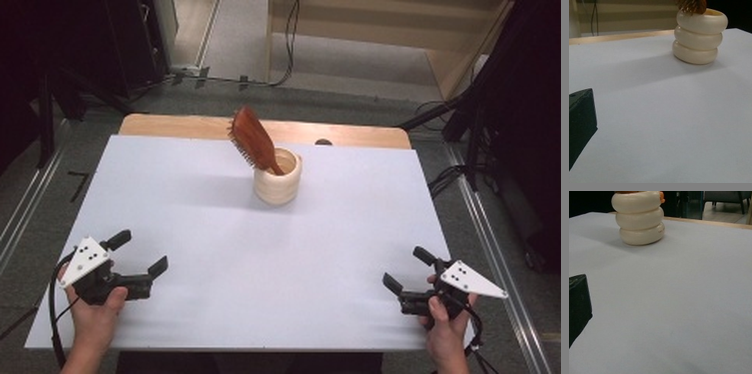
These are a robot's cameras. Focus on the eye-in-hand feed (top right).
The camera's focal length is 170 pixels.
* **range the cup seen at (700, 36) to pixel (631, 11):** 1.392 m
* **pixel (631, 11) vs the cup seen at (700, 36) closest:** the cup seen at (700, 36)
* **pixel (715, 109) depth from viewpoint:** 0.247 m
